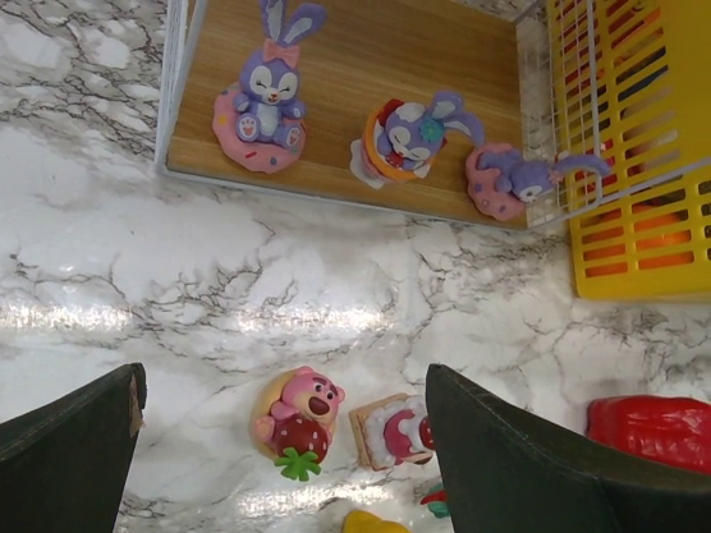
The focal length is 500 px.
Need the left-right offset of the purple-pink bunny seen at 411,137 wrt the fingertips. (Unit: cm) 7.0 centimetres right, approximately.
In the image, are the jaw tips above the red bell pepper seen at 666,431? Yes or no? Yes.
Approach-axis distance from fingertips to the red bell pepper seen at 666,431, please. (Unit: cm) Around 9.3 centimetres to go.
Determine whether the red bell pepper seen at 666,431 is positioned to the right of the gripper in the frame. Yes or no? yes
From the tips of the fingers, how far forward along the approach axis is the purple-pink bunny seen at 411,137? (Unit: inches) Still 7.5 inches.
